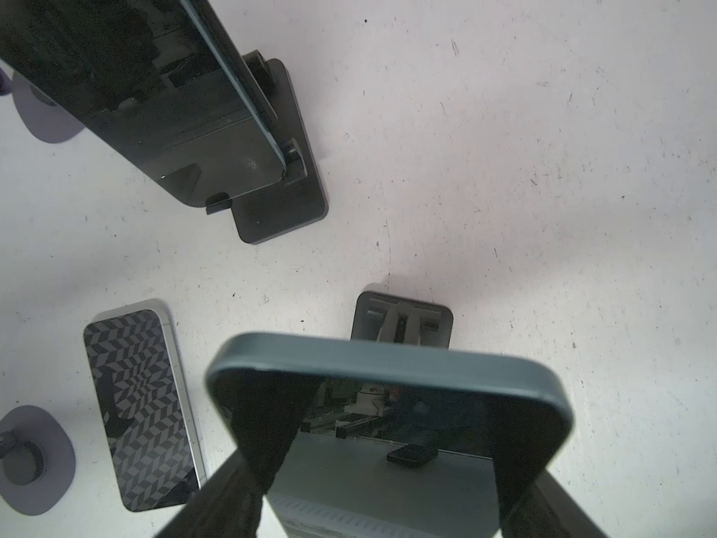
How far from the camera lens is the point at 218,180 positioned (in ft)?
0.627

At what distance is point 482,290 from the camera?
21.2 centimetres

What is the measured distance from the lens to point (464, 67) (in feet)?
0.726

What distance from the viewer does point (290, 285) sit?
236mm

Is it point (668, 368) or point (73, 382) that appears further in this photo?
point (73, 382)

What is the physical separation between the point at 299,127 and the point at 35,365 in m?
0.300

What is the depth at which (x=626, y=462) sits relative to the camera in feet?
0.629

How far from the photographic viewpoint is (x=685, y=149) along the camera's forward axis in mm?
192

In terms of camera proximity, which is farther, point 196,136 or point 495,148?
point 495,148

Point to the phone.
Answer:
[384,368]

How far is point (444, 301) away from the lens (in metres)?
0.216

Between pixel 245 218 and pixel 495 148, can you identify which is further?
pixel 245 218

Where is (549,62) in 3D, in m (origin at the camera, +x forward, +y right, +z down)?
(0.211, 0.136, -0.137)

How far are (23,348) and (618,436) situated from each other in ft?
1.579

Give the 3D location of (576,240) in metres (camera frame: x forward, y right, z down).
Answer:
(0.202, 0.153, -0.019)

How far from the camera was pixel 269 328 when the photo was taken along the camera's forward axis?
238 millimetres

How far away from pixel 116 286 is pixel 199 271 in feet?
0.252

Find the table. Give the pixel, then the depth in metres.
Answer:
(567,186), 0.205 metres

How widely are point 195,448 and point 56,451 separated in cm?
13.3
